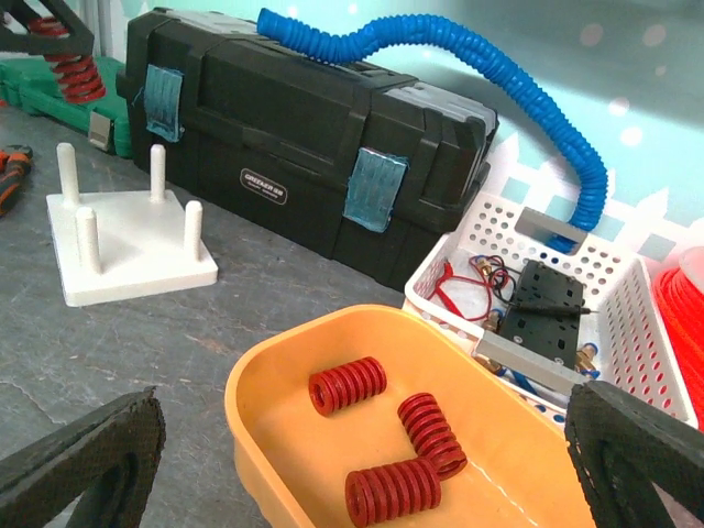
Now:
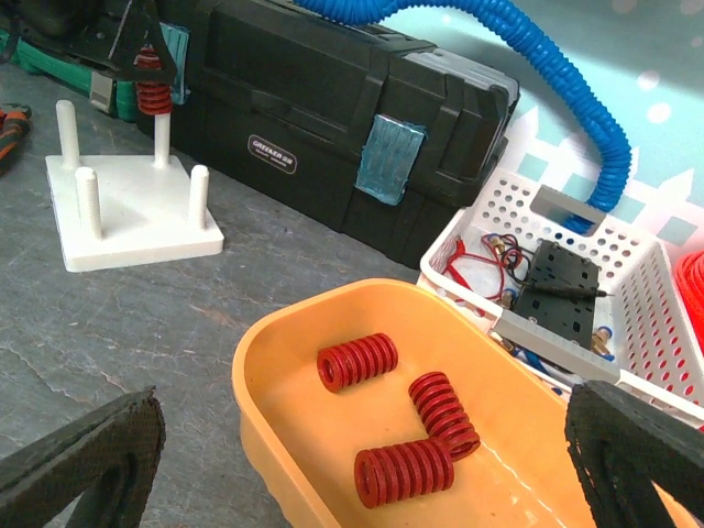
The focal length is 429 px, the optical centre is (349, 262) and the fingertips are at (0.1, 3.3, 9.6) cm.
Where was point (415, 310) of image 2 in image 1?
[401, 334]
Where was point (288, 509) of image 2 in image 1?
out of view
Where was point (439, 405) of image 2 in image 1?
[427, 425]
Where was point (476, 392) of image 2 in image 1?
[463, 411]
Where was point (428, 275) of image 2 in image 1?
[412, 300]
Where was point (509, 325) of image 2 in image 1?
[492, 345]
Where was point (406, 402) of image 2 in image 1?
[395, 423]
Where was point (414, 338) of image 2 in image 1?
[401, 360]
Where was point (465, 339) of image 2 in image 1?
[450, 361]
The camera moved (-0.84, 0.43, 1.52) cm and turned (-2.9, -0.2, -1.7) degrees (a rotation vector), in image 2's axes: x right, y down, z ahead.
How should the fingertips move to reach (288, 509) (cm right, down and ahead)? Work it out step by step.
Same point in image 1: out of view, so can't triangulate
Depth by eye: about 20.7 cm
Right of the camera: about -2.9 cm
Down from the camera: about 12.1 cm
Offset = (right, down, depth) - fingertips = (-2.9, 12.1, 20.7) - (0.1, 3.3, 9.6) = (-3.0, 8.8, 11.1) cm
If I closed now, would that point be between the fingertips? no
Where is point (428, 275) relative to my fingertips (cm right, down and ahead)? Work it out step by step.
Same point in image 1: (412, 300)
Lens distortion: small
Without the rotation = (412, 300) rotated by (2.9, 0.2, 1.7) degrees = (412, 280)
Shift in x = 412 - 428 = -16 px
Pixels from centre = 412 - 349 = 63 px
Depth = (focal length * move right - pixels from centre * move ahead) / shift = (429 * (-0.84) - 63 * 1.52) / (-16) = (-360.36 - 95.76) / (-16) = -456.12 / (-16) = 28.5 cm
Right of the camera = (x - centre x) * depth / focal length = (428 - 349) * 28.5 / 429 = 5.2 cm
Down from the camera = (y - centre y) * depth / focal length = (275 - 262) * 28.5 / 429 = 0.9 cm
Offset = (right, down, depth) - fingertips = (5.2, 0.9, 28.5) - (0.1, 3.3, 9.6) = (5.1, -2.4, 18.9) cm
If I closed now, would that point be between the fingertips? no
